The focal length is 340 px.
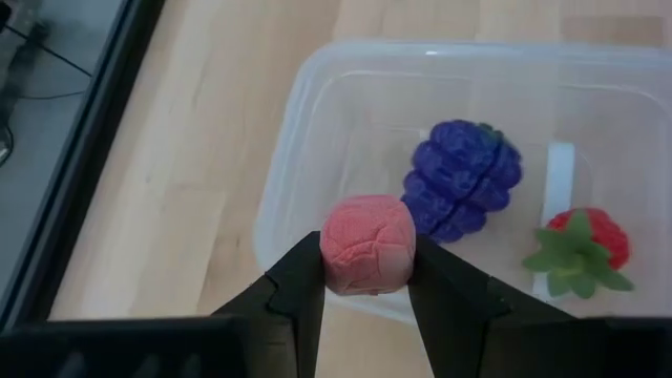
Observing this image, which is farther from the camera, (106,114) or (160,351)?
(106,114)

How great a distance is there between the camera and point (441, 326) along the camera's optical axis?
7.8cm

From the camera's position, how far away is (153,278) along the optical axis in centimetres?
21.8

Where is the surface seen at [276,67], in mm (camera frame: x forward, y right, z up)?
(240, -44, 88)

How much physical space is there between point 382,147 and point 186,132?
0.467ft

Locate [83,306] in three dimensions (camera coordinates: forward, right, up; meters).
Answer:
(0.225, -0.171, -0.076)

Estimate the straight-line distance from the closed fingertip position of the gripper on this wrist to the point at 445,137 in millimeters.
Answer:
72

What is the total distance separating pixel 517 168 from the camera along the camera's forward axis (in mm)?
147

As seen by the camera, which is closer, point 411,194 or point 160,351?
point 160,351

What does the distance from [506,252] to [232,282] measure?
15.5cm

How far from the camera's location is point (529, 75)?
18.8 cm

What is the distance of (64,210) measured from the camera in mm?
236

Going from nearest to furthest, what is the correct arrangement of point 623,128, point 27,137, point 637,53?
point 637,53 → point 623,128 → point 27,137

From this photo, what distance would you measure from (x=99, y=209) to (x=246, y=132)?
12.2cm

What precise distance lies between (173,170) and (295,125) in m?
0.118

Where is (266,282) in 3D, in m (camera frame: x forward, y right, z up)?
(0.071, -0.015, -0.019)

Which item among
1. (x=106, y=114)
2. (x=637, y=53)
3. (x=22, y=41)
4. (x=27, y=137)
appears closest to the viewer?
(x=637, y=53)

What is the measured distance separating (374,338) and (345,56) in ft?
0.502

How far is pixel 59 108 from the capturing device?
1.560 metres

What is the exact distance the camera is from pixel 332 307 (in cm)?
18.7

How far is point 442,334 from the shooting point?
78 millimetres

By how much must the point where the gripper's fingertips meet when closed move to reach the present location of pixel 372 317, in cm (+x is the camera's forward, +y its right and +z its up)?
(7.1, 0.8, -4.8)

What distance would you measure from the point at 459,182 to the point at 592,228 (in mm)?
58

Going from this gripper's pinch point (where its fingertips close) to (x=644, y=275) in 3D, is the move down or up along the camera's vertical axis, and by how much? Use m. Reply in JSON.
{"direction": "down", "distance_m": 0.020}

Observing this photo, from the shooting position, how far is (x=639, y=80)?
0.486 feet

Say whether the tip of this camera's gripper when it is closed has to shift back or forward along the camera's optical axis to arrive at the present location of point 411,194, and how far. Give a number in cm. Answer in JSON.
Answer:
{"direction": "forward", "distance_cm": 4.7}

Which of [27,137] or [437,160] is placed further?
[27,137]
